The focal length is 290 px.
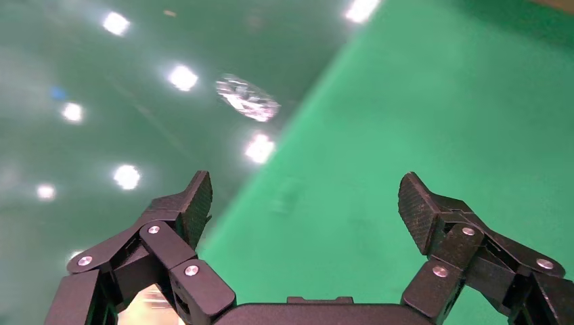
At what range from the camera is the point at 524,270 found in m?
0.09

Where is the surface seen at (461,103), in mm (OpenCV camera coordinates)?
(122, -40, 200)

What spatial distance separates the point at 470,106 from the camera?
19.9cm

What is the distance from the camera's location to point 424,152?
0.680 feet

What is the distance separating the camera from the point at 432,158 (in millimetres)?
206

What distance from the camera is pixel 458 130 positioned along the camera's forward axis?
7.94 inches

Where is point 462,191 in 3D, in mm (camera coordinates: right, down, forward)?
(123, 20, 200)

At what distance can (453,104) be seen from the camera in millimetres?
202

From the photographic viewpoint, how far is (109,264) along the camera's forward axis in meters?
0.09

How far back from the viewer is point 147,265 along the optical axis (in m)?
0.10

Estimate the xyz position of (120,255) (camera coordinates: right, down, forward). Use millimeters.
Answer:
(-53, 31, 97)

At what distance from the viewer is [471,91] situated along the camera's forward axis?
0.20 m
